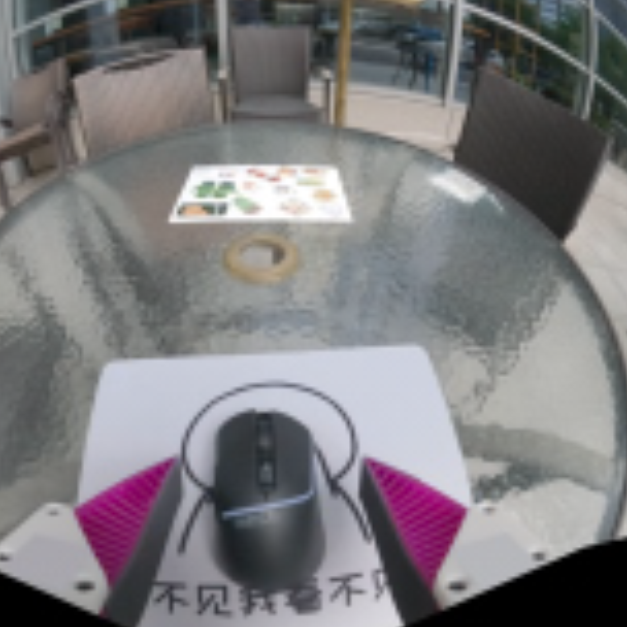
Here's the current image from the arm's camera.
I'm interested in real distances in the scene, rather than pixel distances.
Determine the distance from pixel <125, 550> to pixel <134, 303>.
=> Roughly 27.0 centimeters
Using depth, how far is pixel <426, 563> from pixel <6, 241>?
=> Roughly 58.4 centimeters
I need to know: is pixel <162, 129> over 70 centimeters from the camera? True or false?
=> True
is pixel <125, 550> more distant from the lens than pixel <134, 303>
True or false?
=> False
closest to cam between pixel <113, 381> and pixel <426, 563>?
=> Pixel <426, 563>
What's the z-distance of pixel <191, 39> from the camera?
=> Roughly 206.0 centimeters
